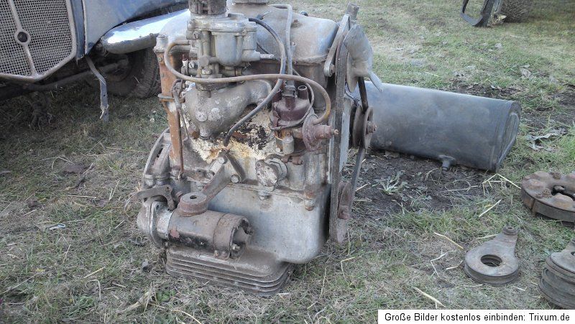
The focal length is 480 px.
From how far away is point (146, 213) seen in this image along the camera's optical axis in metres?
2.33

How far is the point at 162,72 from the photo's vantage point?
2.26m

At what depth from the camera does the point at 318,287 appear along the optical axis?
95.0 inches

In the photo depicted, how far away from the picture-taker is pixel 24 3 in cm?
303

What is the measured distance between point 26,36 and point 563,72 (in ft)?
17.1

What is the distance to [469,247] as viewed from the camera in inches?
108

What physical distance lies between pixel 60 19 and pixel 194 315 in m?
2.21

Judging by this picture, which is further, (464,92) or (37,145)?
(464,92)

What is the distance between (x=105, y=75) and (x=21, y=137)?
84 centimetres

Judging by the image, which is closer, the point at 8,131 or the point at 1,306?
the point at 1,306

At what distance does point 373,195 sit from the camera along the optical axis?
10.6 ft

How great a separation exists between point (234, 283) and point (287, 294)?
0.87 feet

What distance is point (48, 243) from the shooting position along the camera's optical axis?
271cm

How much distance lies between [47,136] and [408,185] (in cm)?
288

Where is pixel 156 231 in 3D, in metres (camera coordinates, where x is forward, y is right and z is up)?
(2.32, -0.63, -0.33)

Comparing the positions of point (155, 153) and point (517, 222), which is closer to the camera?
point (155, 153)

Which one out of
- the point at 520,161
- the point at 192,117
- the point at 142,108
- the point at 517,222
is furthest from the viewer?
the point at 142,108

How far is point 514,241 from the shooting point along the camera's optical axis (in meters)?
2.64

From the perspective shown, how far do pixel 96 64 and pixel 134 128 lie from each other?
0.62 metres

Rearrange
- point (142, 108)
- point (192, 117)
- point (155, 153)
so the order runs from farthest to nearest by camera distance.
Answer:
point (142, 108) > point (155, 153) > point (192, 117)

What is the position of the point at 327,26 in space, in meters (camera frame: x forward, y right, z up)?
(2.15, 0.18, 0.60)

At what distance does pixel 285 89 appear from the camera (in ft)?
6.47

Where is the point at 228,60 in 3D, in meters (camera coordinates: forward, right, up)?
(1.92, -0.24, 0.40)
